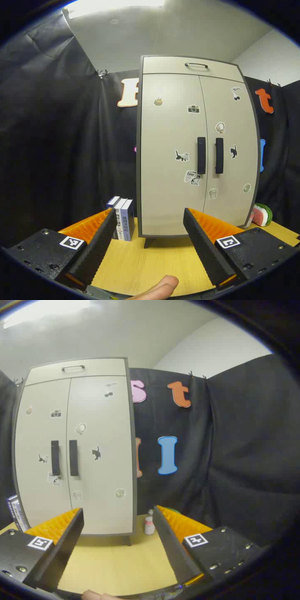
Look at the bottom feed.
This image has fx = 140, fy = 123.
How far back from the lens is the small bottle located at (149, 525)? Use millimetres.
714
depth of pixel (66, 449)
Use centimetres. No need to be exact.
47
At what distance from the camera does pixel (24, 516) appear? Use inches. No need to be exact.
13
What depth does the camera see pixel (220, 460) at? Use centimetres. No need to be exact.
96
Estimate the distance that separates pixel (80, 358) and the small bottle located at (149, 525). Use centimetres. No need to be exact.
117
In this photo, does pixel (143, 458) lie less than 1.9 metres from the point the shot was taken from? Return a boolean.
true
